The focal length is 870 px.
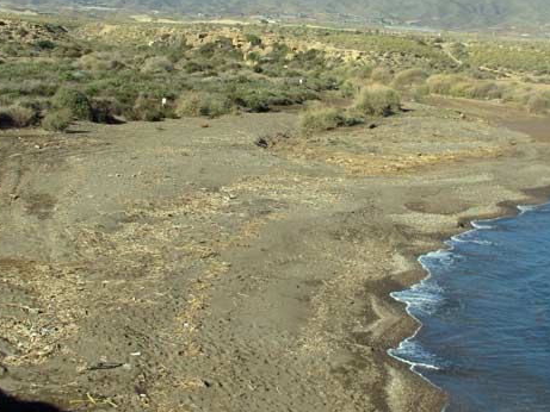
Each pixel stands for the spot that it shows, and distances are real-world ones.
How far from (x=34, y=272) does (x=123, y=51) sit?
182ft

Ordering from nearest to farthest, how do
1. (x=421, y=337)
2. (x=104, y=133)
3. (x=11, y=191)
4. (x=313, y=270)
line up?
1. (x=421, y=337)
2. (x=313, y=270)
3. (x=11, y=191)
4. (x=104, y=133)

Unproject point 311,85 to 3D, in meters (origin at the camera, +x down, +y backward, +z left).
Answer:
(-7.15, -50.82, -2.19)

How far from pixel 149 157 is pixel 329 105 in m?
18.1

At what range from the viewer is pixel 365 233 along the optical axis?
19.7 metres

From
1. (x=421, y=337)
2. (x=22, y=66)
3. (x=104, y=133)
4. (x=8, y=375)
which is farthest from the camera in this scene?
(x=22, y=66)

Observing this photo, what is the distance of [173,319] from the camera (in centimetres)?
1343

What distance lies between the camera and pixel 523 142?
1402 inches

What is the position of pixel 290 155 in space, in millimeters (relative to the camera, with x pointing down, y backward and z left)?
(-1759, -29905, -545)

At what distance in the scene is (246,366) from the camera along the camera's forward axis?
12026mm

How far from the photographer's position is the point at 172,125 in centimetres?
3480

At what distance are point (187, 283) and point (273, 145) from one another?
1728 centimetres

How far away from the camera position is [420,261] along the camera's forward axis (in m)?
18.0

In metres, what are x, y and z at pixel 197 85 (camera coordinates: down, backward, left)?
(-6.50, -46.52, 4.14)

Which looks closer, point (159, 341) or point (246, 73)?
point (159, 341)

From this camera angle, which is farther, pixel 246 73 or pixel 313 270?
pixel 246 73

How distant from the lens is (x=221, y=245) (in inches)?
695

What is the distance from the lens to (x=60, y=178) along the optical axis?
77.3 ft

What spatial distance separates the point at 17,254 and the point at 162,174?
8.14 metres

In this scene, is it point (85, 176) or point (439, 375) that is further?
point (85, 176)

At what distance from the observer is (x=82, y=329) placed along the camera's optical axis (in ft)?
41.7

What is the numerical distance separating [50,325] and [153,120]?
79.0 feet

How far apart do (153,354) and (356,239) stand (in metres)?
7.94
